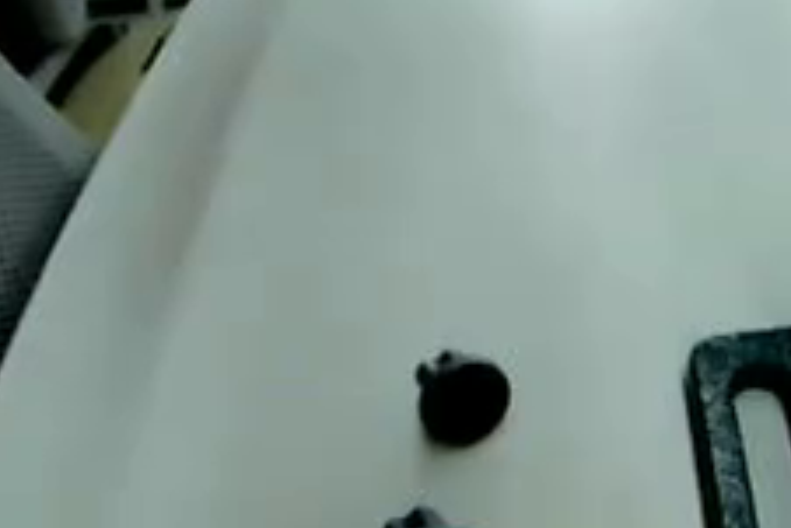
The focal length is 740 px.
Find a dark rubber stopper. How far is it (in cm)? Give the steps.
Position in the image: (460, 389)
Endpoints: (421, 400), (509, 400)
Apparent size = 509 - 421 = 88 px
Real size ~ 1.7 cm
Distance = focal length * real size / apparent size = 740 * 1.7 / 88 = 14.3 cm
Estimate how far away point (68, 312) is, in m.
0.191
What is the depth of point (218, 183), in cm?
22.3
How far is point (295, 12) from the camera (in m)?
0.302
